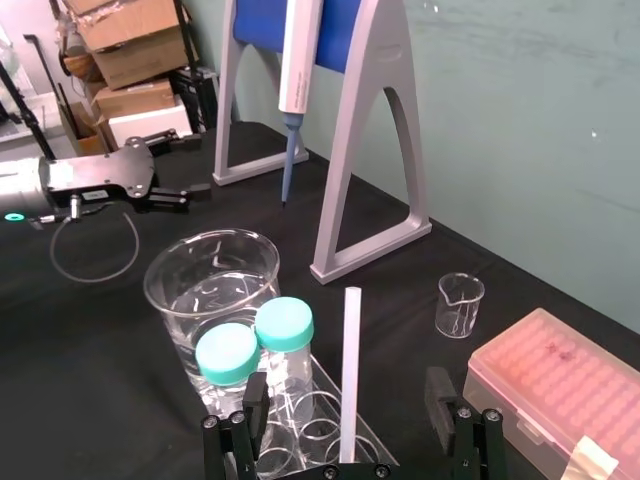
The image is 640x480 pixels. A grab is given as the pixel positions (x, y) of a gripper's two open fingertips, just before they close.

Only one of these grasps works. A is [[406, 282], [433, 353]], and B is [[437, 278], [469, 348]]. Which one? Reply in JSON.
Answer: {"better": "B", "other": "slips"}

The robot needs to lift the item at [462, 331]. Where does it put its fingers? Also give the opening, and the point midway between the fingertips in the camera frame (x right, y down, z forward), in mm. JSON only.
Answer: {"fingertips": [[424, 302], [490, 318]], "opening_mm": 59, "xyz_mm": [121, 59, 359]}

